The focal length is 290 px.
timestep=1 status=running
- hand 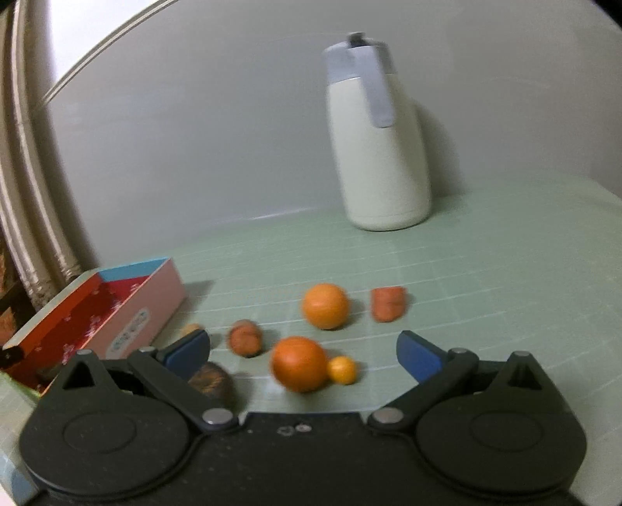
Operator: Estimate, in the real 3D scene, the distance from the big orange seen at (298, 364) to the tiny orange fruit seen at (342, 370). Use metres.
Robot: About 0.029m.
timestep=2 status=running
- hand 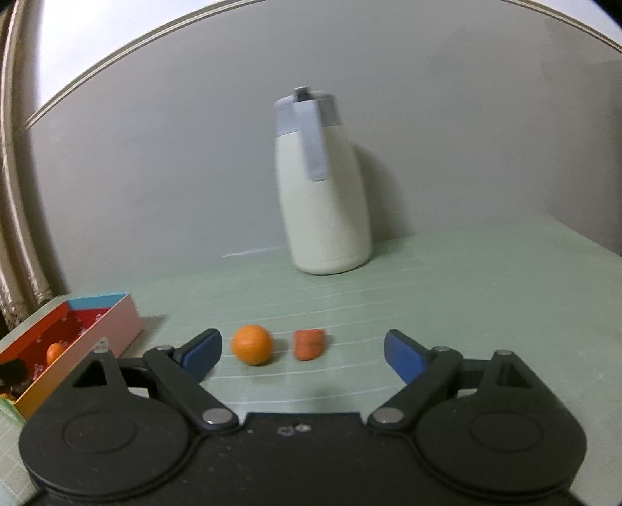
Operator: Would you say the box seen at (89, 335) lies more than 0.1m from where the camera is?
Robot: Yes.
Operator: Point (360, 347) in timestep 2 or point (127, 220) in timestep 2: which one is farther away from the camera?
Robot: Point (127, 220) in timestep 2.
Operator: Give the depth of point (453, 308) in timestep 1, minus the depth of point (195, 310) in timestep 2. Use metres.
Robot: -0.182m.
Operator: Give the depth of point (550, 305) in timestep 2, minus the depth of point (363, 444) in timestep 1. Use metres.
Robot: 0.177m.
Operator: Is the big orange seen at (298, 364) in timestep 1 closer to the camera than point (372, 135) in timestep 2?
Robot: Yes.
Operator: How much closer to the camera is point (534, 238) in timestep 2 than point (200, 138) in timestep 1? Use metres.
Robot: 0.108m.
